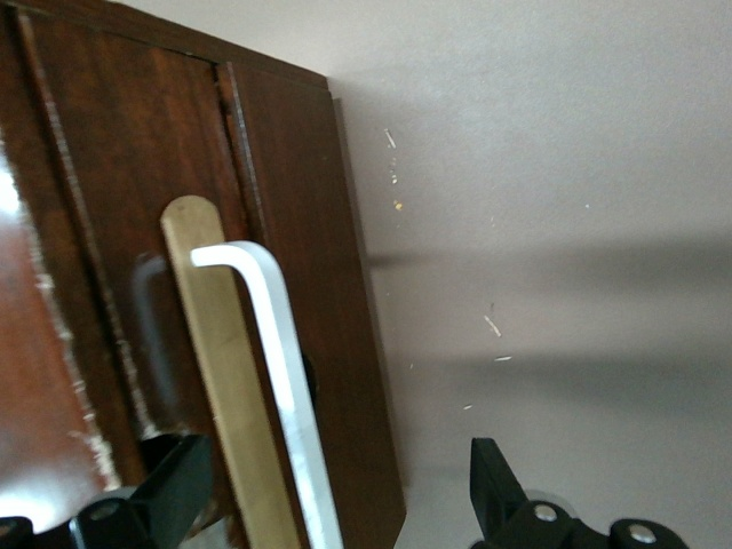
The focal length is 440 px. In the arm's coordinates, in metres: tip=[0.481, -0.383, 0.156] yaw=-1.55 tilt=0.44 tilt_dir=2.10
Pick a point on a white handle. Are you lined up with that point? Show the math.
White handle: pixel (247, 257)
Spot straight below the gripper: (444, 303)
Gap right in the picture: about -0.038 m
Gap up in the picture: about 0.068 m
Picture right, in the arm's axes = (cos(yaw), sin(yaw)) = (cos(-1.55), sin(-1.55)) = (0.021, -1.000)
Picture up, in the arm's axes = (-sin(yaw), cos(yaw)) = (1.000, 0.021)
Move = gap right * picture right + gap up * picture up = -0.038 * (0.021, -1.000) + 0.068 * (1.000, 0.021) = (0.067, 0.039) m
Goal = tip + move = (0.481, -0.383) + (0.067, 0.039) = (0.548, -0.344) m
Distance to move = sqrt(0.067^2 + 0.039^2) = 0.078 m
Lined up (within 0.02 m)? 0.078 >= 0.02, so no
